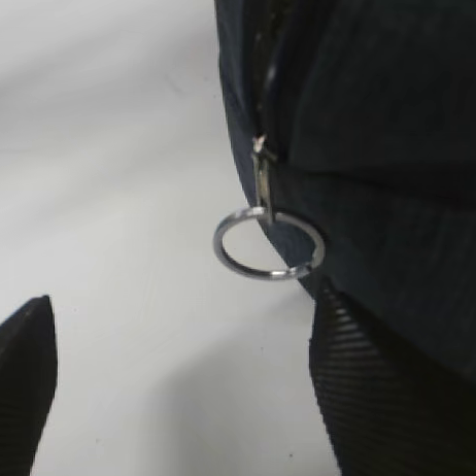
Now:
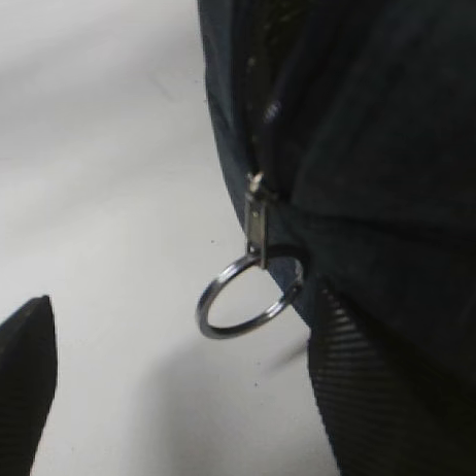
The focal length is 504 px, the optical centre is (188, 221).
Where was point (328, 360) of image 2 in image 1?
on the gripper
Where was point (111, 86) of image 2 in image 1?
[127, 86]
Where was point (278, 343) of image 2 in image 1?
[280, 312]
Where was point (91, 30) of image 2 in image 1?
[107, 36]
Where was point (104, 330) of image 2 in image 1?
[122, 302]
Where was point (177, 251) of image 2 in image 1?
[188, 233]
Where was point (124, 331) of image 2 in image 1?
[139, 303]
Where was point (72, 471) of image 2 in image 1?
[94, 423]
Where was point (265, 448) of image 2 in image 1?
[267, 401]
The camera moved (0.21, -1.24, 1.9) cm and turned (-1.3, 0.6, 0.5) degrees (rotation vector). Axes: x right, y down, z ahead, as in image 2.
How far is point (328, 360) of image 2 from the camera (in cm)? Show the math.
Same point in image 1: it moves with the camera, so can't triangulate
Depth ≈ 10.9 cm
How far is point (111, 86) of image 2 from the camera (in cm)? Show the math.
Same point in image 1: (127, 86)
Lens distortion: small
Corrected for the turn = (127, 86) rotated by (1.3, -0.6, -0.5) degrees = (120, 74)
Parallax in y = 74 - 86 = -12 px
Pixels from centre = 74 - 221 = -147 px
Depth = (focal length * move down - pixels from centre * move ahead) / parallax = (504 * (-1.24) - (-147) * 1.9) / (-12) = (-624.96 - (-279.3)) / (-12) = -345.66 / (-12) = 28.8 cm
